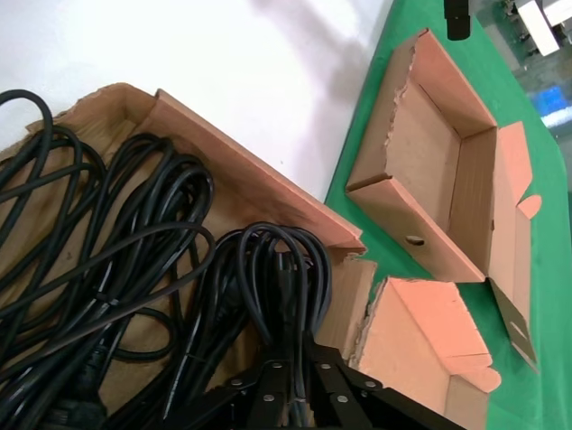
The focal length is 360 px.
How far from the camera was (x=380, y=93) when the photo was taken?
0.405 metres

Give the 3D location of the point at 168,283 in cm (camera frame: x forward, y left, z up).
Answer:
(22.5, 7.5, -4.3)

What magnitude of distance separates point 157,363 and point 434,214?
13.82 inches

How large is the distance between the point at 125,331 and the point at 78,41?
19.0 cm

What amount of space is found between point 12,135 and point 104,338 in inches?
4.88

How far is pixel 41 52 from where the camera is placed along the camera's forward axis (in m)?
0.217

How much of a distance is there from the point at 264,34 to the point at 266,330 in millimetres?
285

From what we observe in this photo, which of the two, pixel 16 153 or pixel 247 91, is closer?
pixel 16 153

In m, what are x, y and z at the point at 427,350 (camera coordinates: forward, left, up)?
(0.335, -0.135, -0.130)

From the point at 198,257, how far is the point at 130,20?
183 mm

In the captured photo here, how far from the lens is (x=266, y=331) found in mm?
212

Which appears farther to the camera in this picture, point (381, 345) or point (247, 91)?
point (247, 91)

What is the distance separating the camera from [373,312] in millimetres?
276

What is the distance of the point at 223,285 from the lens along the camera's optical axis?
0.225 meters

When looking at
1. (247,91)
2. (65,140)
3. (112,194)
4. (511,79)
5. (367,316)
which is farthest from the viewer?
(511,79)

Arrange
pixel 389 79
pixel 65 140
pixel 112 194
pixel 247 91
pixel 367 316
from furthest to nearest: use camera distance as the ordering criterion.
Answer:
1. pixel 389 79
2. pixel 247 91
3. pixel 367 316
4. pixel 112 194
5. pixel 65 140

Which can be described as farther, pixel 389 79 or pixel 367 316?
pixel 389 79

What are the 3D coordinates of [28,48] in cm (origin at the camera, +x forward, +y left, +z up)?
(21.3, 15.5, 10.1)

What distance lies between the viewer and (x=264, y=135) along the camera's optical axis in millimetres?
316

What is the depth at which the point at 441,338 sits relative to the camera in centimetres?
33.4

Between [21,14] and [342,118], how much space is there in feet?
0.925

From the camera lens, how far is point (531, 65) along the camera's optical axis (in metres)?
3.991

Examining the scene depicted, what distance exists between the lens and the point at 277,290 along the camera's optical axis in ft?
0.743
